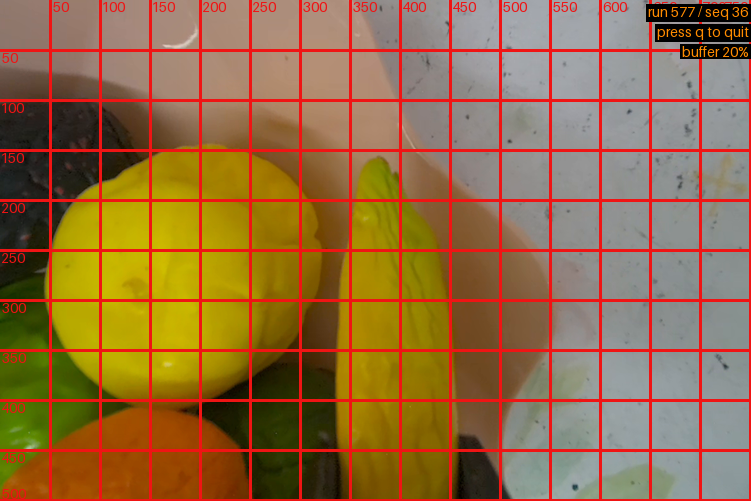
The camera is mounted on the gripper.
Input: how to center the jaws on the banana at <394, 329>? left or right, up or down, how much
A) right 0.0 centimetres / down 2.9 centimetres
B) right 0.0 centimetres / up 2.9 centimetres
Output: B)
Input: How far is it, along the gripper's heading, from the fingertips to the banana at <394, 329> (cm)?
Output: 0.7 centimetres
